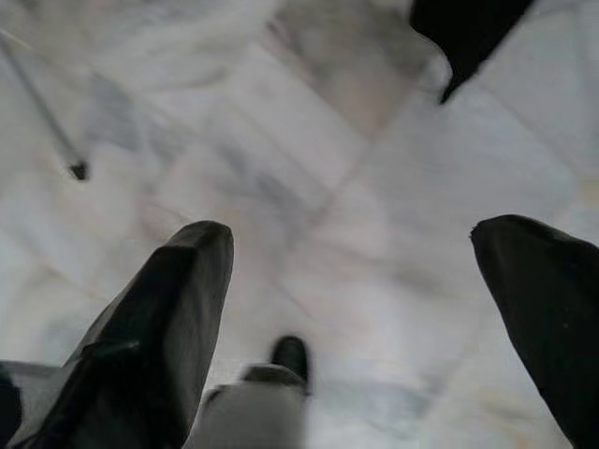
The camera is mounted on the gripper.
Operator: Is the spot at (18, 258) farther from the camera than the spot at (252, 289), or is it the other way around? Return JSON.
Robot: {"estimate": "spot at (18, 258)"}
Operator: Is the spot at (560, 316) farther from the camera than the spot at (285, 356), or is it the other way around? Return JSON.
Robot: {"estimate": "spot at (285, 356)"}
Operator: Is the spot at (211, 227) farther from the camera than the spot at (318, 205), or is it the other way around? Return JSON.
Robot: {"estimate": "spot at (318, 205)"}
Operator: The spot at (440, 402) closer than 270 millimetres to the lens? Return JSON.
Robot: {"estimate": false}
